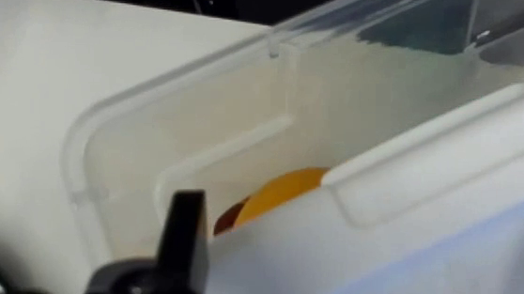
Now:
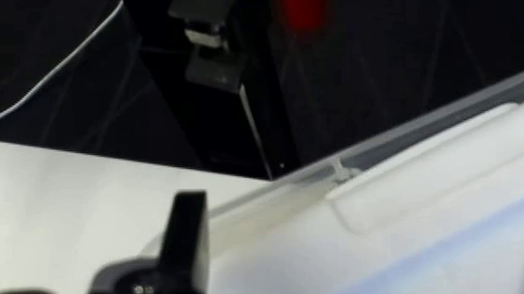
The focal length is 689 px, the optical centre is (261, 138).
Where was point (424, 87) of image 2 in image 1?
out of view
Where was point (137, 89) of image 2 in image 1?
out of view
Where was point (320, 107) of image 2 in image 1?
out of view
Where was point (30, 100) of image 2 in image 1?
out of view
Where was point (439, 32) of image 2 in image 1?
out of view
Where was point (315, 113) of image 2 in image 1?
out of view
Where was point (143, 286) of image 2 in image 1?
on the gripper
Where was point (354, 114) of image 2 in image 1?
out of view
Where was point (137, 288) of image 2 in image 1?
on the gripper
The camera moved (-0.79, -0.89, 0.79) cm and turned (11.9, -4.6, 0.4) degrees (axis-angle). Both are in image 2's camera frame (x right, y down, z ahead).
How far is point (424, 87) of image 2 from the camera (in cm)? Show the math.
In image 1: out of view, so can't triangulate
Depth ≈ 104.7 cm
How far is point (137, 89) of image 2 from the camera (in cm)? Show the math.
In image 1: out of view, so can't triangulate
Depth ≈ 117.6 cm
